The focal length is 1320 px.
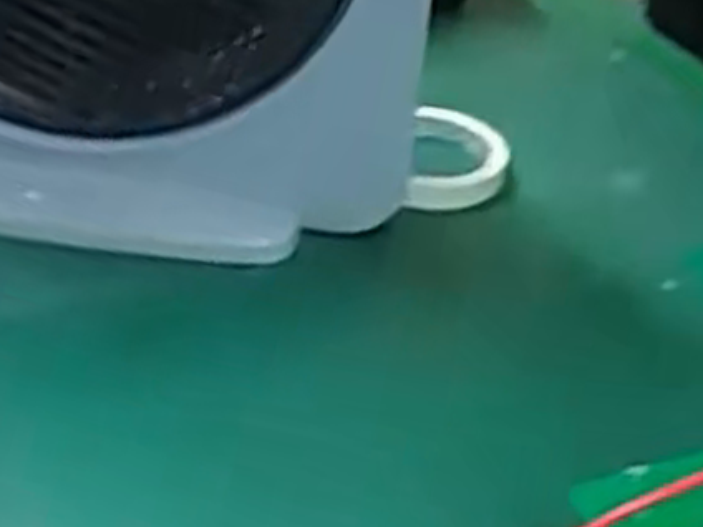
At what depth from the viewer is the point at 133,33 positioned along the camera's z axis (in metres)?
0.647

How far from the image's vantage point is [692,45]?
940mm

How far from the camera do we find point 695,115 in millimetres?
875

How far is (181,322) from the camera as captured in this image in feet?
2.182

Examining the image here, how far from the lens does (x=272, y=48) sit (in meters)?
0.661

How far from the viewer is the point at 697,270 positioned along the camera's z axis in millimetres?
751

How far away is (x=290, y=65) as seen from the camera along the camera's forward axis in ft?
2.204

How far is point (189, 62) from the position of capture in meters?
0.656

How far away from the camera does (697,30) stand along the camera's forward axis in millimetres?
935
